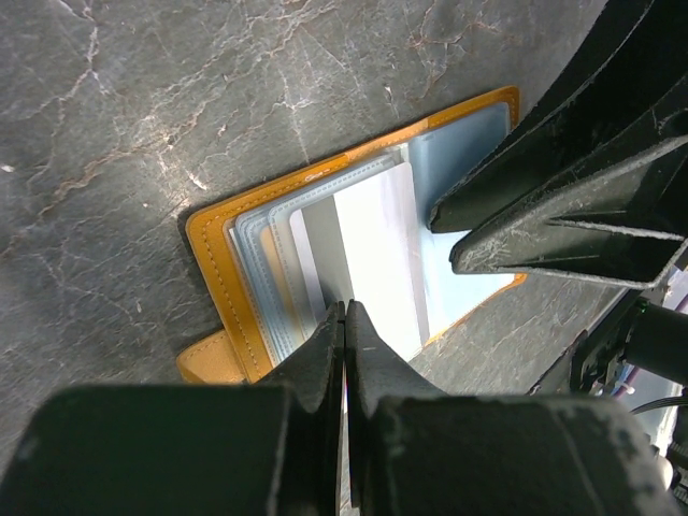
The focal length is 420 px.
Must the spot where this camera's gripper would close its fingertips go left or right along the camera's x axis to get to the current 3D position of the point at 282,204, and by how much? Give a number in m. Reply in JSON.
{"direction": "left", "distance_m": 0.019}

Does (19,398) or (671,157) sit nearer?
(19,398)

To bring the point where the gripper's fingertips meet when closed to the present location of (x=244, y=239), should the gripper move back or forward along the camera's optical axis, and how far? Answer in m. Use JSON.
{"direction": "back", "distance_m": 0.025}

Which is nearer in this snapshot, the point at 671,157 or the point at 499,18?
the point at 671,157

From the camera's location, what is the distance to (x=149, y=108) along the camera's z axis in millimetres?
105

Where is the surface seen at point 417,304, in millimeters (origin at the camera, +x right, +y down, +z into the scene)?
(30, 20, 186)

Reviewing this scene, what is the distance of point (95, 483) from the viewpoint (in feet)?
0.096

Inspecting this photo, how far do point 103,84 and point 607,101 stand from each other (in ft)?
0.547

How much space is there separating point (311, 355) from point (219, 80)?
0.078 m

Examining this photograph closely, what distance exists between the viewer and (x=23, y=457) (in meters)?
0.031

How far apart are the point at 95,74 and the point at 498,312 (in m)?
0.227

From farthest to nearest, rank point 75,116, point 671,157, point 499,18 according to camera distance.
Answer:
point 499,18 > point 671,157 > point 75,116

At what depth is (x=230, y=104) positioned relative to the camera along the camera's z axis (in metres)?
0.118

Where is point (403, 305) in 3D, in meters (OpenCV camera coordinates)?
(0.022, 0.020, 0.178)

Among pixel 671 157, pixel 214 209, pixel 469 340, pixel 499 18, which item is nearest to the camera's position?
pixel 214 209

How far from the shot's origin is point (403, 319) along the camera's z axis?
18.1 cm

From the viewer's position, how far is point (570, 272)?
0.525 ft

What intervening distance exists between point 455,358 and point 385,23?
6.69 inches

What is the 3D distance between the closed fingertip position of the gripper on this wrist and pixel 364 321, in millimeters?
26

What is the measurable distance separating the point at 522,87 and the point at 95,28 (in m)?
0.183

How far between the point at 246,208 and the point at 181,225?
0.063ft

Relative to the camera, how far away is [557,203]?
0.142 m

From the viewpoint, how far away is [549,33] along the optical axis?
207 mm

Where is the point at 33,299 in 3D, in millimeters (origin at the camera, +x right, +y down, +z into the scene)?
(-76, 10, 101)

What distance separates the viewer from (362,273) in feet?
0.519

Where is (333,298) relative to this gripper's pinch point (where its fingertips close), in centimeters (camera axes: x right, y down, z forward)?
(-0.4, -0.6, 0.3)

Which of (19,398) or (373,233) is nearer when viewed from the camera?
(19,398)
